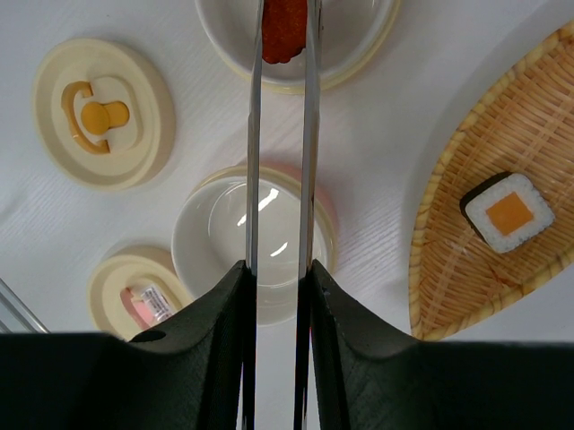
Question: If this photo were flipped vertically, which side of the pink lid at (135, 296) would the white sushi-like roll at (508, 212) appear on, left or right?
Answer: Right.

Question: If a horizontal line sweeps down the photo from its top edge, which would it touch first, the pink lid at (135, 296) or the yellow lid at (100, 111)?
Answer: The yellow lid.

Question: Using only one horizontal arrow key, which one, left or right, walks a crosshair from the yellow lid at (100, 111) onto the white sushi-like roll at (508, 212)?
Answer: Right.

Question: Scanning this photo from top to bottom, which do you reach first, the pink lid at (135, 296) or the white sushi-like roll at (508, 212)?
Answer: The white sushi-like roll.

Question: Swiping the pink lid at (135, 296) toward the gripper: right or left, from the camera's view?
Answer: Right.

